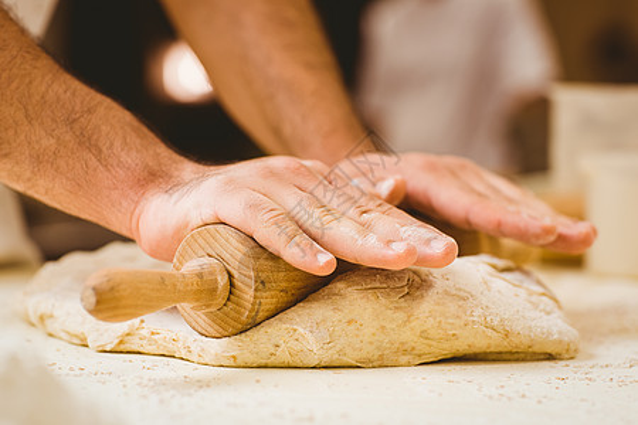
Prompt: Is the breadth of the rolling pin near x=206, y=284 smaller than 5 centimeters?
Response: No

Prompt: Where along the depth axis is the rolling pin near x=206, y=284, counting from the camera? Answer in centimeters. Digits only.
Response: 59.0

Prompt: Along whichever side is longest, how long is the dough? Answer in centimeters. Digits only.
Response: 32.5

